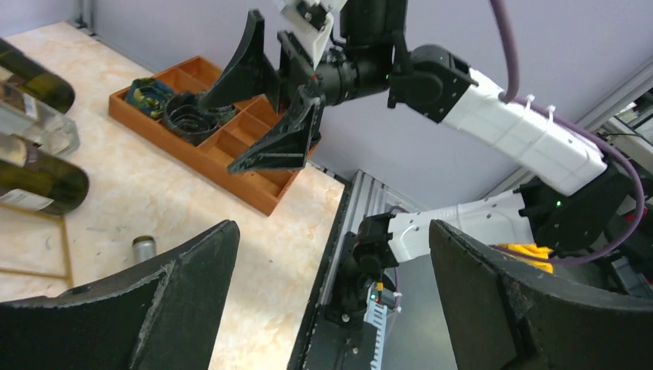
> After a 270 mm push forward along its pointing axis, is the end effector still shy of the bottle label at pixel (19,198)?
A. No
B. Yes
A. No
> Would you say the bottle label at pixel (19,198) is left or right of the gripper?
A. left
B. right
A. left
